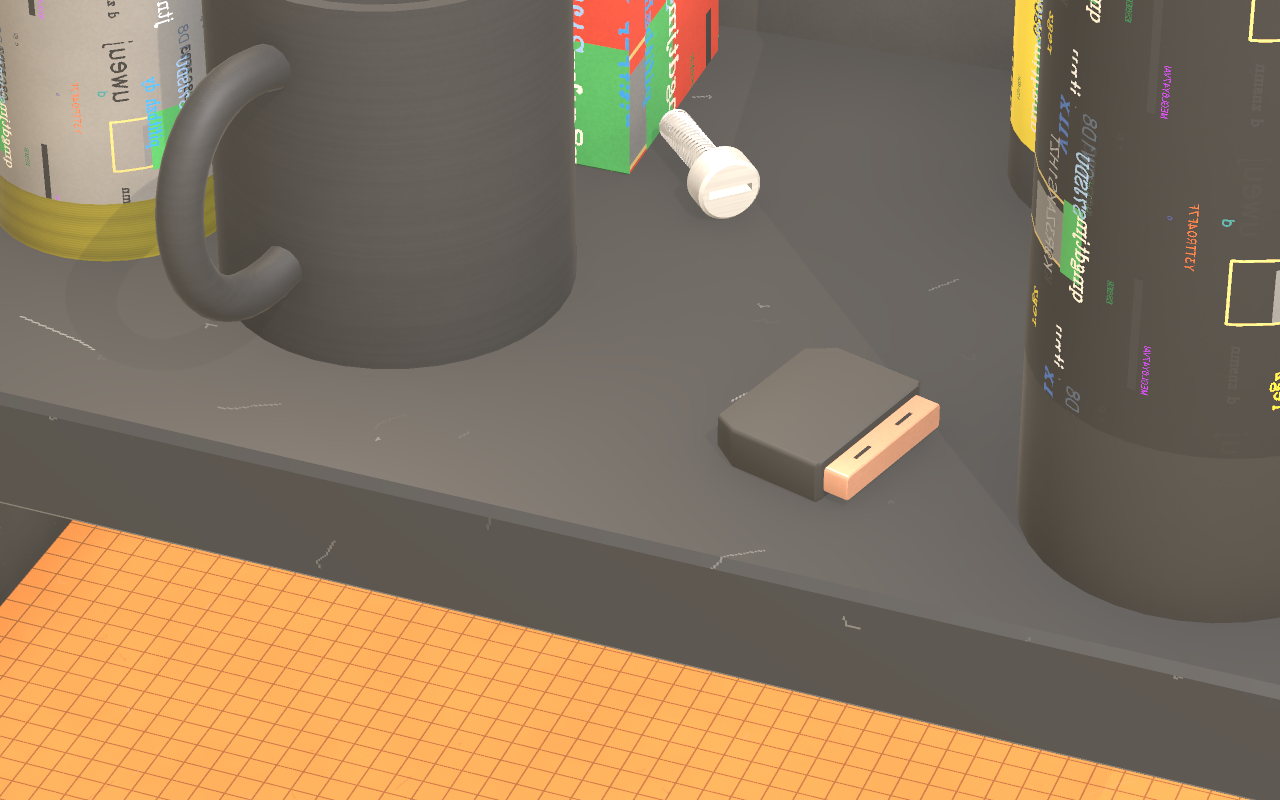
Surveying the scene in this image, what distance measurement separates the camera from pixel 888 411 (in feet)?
3.107

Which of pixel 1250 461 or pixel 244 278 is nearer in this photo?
pixel 1250 461

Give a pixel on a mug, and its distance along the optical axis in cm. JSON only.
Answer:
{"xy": [377, 176], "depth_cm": 94.9}

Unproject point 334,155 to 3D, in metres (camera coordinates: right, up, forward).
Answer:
(-0.064, 0.051, 0.947)

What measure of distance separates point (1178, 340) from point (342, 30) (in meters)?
0.187

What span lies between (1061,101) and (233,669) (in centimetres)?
125.5

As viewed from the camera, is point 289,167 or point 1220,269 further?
point 289,167

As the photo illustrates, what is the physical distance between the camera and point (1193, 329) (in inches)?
34.00

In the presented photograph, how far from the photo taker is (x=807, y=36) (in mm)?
1092

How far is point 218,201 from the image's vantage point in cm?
98.5

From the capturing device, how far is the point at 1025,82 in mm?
1015

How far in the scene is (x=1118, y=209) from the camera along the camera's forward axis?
0.858 meters

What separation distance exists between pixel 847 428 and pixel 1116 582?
70 millimetres

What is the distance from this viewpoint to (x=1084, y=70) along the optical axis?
850 mm

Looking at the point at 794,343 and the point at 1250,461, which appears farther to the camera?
the point at 794,343

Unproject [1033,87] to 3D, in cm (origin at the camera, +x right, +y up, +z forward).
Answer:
(8.8, 7.0, 101.2)

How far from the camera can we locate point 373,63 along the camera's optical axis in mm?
934

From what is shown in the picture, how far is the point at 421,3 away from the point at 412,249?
5.8 centimetres
